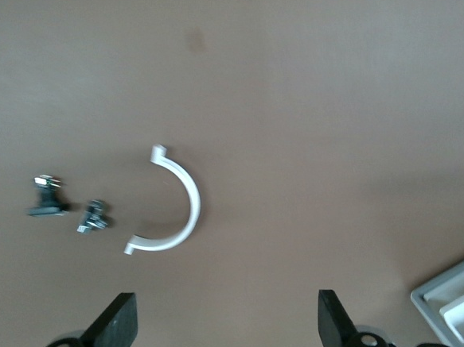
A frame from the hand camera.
Lateral offset direction of the white curved strip at pixel 138,242 relative to the TCP: left or right?

Confirmed: left.

Tell me whether the jaws would still fall short of the white curved strip at pixel 138,242 once pushed 20 centimeters along their axis.

Yep

